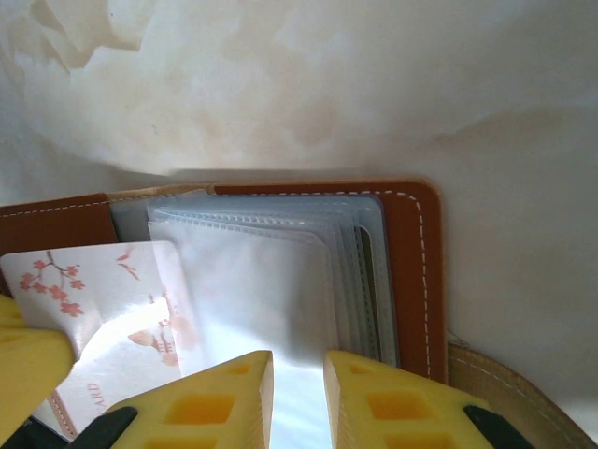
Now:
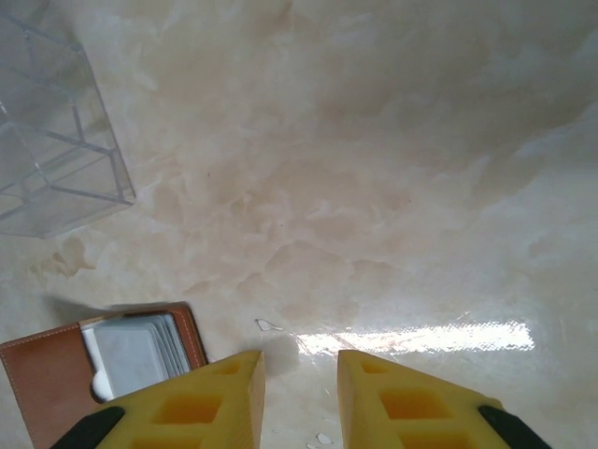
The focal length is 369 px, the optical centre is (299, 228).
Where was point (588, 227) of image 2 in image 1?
out of view
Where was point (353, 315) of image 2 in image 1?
out of view
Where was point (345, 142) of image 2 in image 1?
out of view
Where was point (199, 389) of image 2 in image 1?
on the gripper
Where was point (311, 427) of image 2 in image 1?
out of view
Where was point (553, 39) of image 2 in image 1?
out of view
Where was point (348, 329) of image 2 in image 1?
out of view
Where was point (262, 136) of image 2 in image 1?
out of view
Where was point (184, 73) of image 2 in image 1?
out of view
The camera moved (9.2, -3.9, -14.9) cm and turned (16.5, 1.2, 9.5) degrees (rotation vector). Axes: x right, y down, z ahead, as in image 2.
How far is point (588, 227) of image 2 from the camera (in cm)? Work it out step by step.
Match in image 1: out of view, so can't triangulate
Depth by eye ≈ 13.2 cm
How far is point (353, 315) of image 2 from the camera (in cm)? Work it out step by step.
Match in image 1: out of view, so can't triangulate
Depth by eye ≈ 18.0 cm
